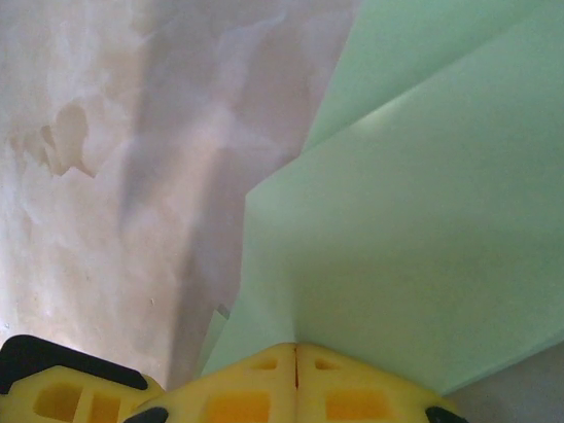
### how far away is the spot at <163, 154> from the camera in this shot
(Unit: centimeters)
approximately 12.0 centimeters

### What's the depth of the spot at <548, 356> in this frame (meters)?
approximately 0.063 meters

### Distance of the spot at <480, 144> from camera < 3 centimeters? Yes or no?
no

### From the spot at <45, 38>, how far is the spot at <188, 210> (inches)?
approximately 4.1 inches

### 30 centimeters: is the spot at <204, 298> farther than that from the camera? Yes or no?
no

